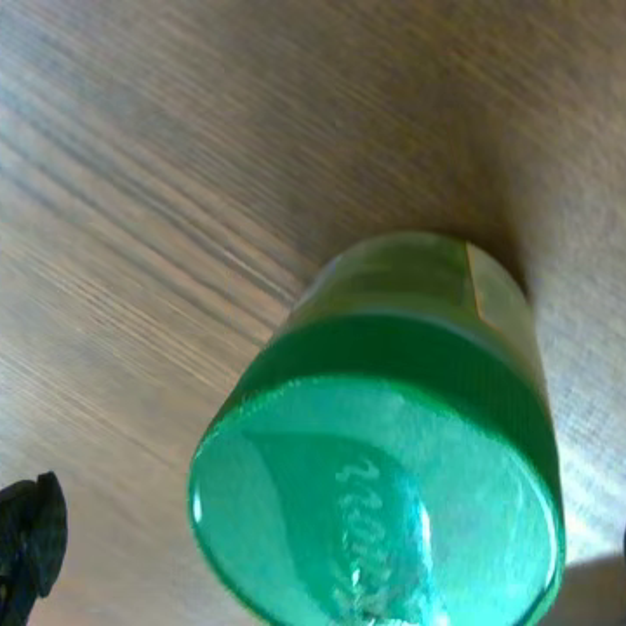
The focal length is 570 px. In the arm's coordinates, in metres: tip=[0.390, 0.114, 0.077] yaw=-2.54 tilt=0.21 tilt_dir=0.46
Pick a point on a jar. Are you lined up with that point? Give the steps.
Jar: pixel (378, 479)
Spot straight below the gripper: (329, 518)
Error right in the image: about 0.008 m
Error up in the image: about 0.010 m
Image right, in the arm's axes = (cos(yaw), sin(yaw)) = (cos(-2.54), sin(-2.54)) = (-0.824, -0.566)
Image up, in the arm's axes = (-sin(yaw), cos(yaw)) = (0.566, -0.824)
Move = error right * image right + error up * image up = 0.008 * (-0.824, -0.566) + 0.010 * (0.566, -0.824) = (-0.001, -0.013) m
Target = tip + move = (0.390, 0.114) + (-0.001, -0.013) = (0.389, 0.101) m
Distance to move = sqrt((-0.001)^2 + (-0.013)^2) = 0.013 m
Lined up (within 0.02 m)? 0.013 < 0.02, so yes
